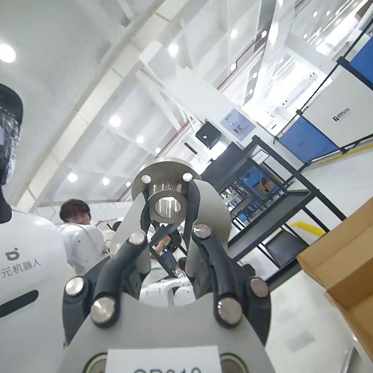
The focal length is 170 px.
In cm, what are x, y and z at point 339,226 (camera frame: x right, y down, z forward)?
(50.8, 13.4, 56.9)

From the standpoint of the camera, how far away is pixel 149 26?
2.934m

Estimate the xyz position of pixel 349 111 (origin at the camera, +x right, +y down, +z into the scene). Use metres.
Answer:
(2.166, -0.987, 2.199)

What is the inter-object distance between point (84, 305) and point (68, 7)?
341.0 centimetres

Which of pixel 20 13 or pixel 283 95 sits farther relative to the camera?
pixel 283 95

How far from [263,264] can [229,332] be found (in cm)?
253.0

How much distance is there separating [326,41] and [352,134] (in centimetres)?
269.2

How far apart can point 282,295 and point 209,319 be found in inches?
28.42

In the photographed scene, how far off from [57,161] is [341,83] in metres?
4.940

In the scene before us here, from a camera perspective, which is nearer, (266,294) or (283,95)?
(266,294)

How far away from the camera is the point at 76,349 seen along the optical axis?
0.149 feet

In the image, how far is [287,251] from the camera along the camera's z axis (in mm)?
1716

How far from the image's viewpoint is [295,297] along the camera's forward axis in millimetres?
552

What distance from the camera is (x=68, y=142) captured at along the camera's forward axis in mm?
3355

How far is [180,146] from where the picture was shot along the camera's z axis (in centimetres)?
538.4

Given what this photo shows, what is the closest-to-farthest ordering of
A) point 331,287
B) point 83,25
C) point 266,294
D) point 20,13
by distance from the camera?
point 266,294
point 331,287
point 20,13
point 83,25

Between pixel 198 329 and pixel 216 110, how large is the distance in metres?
3.811

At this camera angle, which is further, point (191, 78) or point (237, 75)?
point (237, 75)

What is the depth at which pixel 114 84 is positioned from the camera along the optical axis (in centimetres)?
314.6

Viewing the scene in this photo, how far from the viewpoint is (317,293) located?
49.5 cm

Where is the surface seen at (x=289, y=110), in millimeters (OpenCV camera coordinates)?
(2597, -1890, 4296)

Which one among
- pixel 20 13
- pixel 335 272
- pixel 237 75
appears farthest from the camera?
pixel 237 75

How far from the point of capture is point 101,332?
50 millimetres
